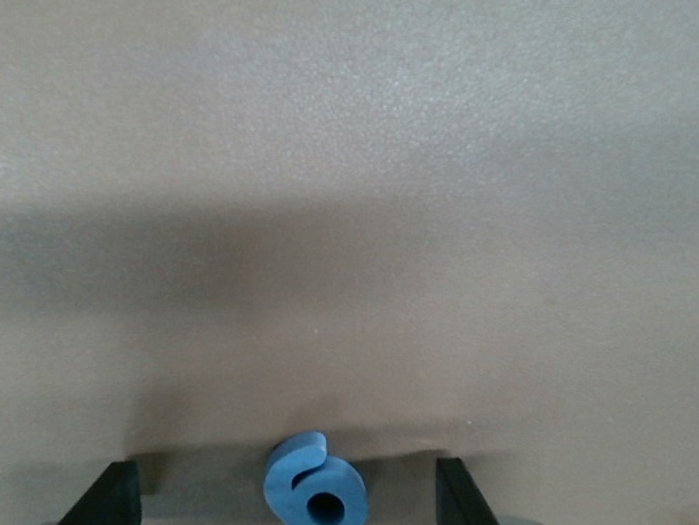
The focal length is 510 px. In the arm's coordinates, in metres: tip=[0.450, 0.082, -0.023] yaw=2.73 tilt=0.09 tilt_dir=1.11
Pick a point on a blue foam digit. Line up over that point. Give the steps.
Blue foam digit: at (316, 492)
Spot straight below the gripper: (287, 469)
Error right in the picture ≈ 0.009 m
Error up in the picture ≈ 0.008 m (measured in the arm's xy plane; from this camera angle, the point appears below the landing spot)
Picture right, in the arm's axes = (cos(yaw), sin(yaw)) = (cos(2.73), sin(2.73)) = (-0.916, 0.400)
Picture up, in the arm's axes = (-sin(yaw), cos(yaw)) = (-0.400, -0.916)
Move = error right * picture right + error up * picture up = 0.009 * (-0.916, 0.400) + 0.008 * (-0.400, -0.916) = (-0.011, -0.004) m
Target = tip + move = (0.450, 0.082) + (-0.011, -0.004) = (0.439, 0.078) m
Length of the move = sqrt((-0.011)^2 + (-0.004)^2) = 0.012 m
Already lined up (within 0.02 m)? 0.012 < 0.02, so yes
